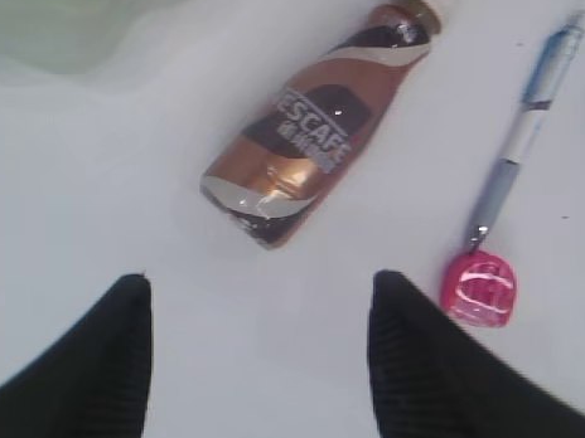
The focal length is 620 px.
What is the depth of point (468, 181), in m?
0.359
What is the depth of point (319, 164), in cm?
30.4
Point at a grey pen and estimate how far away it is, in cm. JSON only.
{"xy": [562, 45], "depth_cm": 35.1}
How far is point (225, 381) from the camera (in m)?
0.359
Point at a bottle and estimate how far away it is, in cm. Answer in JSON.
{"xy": [290, 156], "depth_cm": 30.2}
